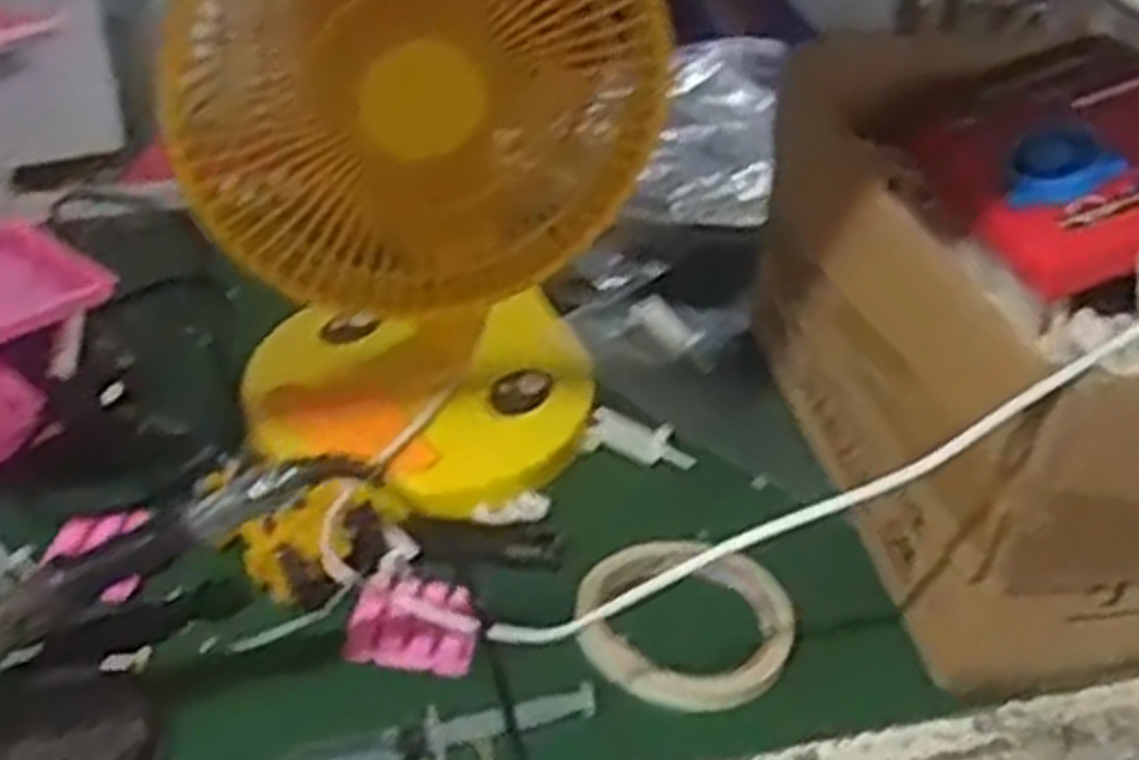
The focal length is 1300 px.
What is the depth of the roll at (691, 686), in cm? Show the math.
Endpoints: (576, 636), (797, 636)
True size ≈ 10.4 cm
Size in pixels = 797 − 576 = 221 px
Depth = focal length × true size / size in pixels = 1300 × 10.4 / 221 = 61.2 cm
